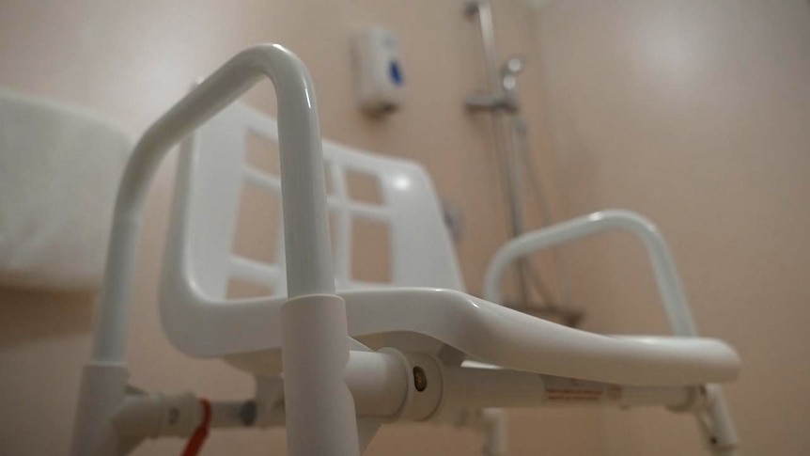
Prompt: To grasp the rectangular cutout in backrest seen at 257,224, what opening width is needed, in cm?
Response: 7.3

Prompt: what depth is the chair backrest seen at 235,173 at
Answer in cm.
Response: 119.0

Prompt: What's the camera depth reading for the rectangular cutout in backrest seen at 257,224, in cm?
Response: 148.6

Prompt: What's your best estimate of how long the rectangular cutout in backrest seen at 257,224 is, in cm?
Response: 12.6

